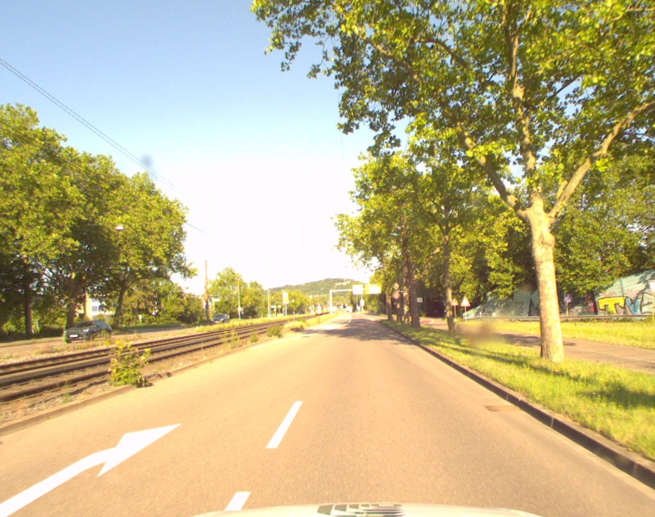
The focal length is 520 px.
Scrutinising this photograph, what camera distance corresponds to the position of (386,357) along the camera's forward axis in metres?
16.5

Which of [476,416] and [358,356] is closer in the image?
[476,416]

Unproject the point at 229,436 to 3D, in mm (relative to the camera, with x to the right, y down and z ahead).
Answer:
(-1172, 2159, 6221)

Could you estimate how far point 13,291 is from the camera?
139 feet

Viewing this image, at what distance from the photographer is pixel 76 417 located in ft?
25.0

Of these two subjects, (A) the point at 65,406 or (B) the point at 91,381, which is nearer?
(A) the point at 65,406

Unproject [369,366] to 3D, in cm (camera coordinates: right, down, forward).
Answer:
(120, 293, 1386)

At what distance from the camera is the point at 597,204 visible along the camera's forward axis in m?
15.0

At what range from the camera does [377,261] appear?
55396 mm

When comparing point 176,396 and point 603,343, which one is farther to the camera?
point 603,343

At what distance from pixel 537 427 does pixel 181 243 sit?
6433 centimetres

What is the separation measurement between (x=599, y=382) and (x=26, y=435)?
29.1ft

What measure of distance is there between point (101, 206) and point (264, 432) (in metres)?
53.5

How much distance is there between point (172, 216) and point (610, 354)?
2166 inches

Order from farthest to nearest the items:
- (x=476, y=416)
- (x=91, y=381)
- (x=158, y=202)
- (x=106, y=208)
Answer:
(x=158, y=202) → (x=106, y=208) → (x=91, y=381) → (x=476, y=416)

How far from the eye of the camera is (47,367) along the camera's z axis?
1608 centimetres

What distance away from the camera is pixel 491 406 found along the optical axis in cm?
786

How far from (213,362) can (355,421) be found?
959 cm

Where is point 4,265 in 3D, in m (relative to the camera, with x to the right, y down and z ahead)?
(-24.93, 0.72, 41.67)

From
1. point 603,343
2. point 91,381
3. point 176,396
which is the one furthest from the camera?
point 603,343

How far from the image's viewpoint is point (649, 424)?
5.32 metres

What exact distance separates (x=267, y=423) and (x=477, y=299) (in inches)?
2699

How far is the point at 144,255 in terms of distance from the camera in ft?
182
